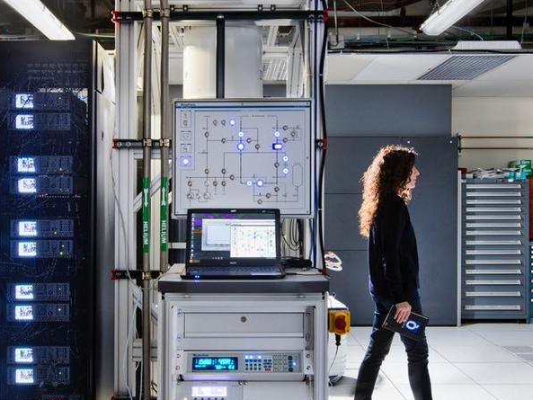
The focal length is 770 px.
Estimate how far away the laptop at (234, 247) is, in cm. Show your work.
Endpoints: (186, 243), (281, 243)
Physical size ~ 33.9 cm
Size in pixels = 281 - 186 = 95 px
Distance from the camera = focal length * physical size / size in pixels = 770 * 33.9 / 95 = 274.8 cm
